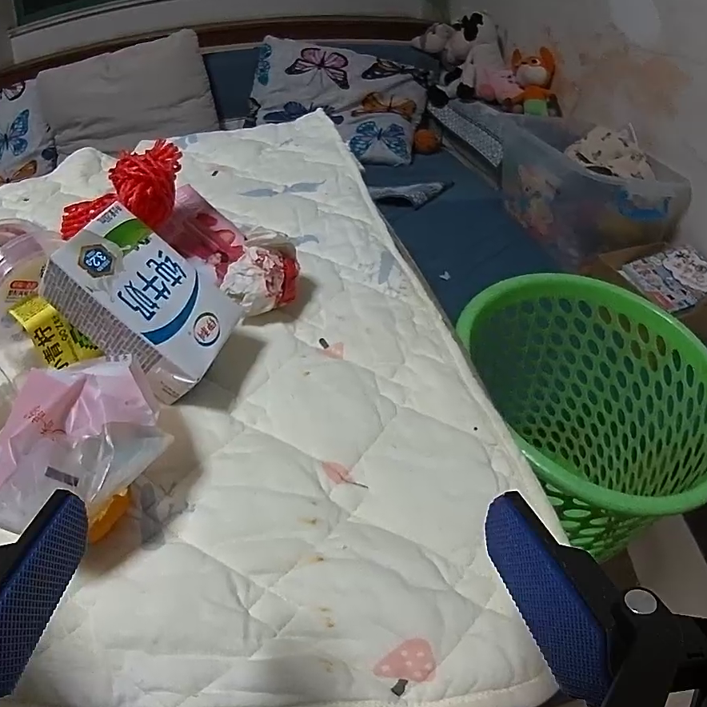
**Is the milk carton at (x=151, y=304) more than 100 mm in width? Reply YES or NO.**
NO

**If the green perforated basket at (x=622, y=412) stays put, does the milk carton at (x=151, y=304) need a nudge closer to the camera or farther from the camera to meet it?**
farther

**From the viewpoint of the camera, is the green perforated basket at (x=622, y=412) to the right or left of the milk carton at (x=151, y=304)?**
right

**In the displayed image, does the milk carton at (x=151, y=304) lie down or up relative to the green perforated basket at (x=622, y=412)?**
up

